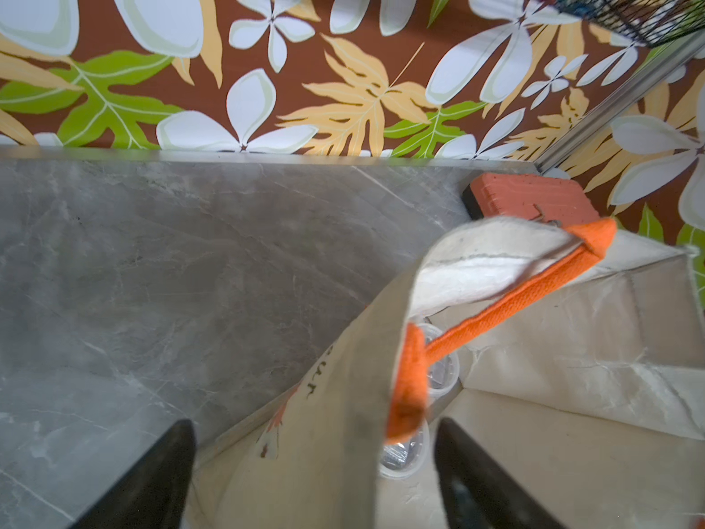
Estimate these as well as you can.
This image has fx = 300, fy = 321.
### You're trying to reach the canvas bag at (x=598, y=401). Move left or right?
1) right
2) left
1

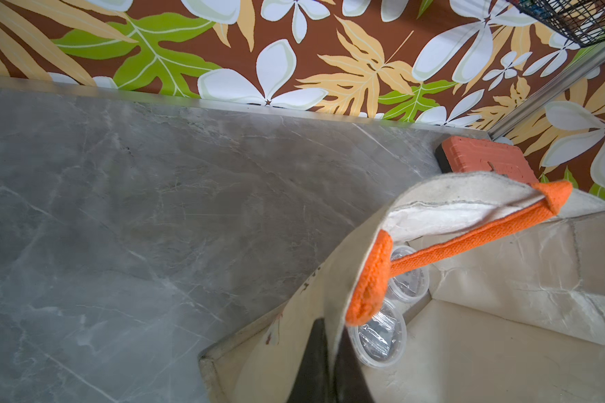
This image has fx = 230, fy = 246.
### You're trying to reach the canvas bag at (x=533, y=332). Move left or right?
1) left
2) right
2

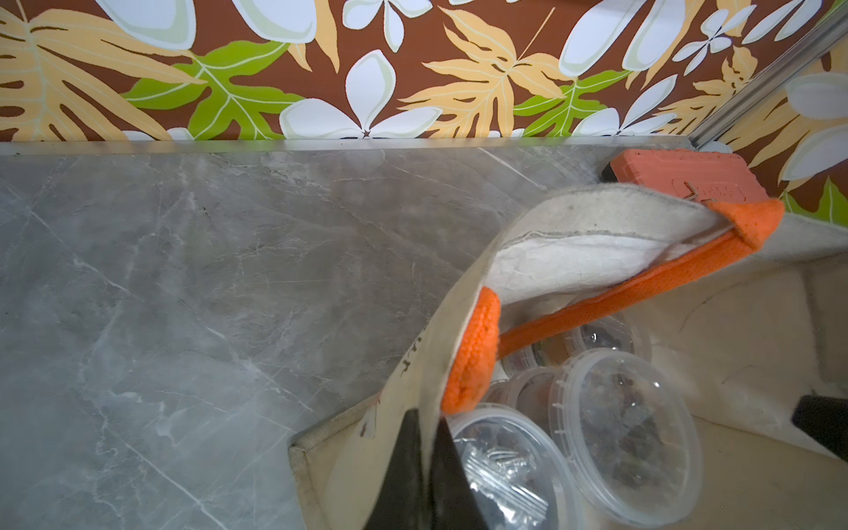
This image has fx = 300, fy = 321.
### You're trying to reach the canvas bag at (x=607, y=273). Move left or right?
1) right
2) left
1

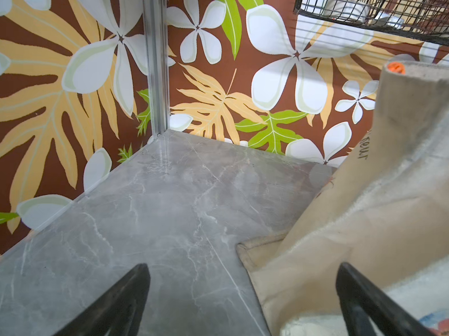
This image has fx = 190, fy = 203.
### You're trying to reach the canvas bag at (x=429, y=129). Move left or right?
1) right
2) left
1

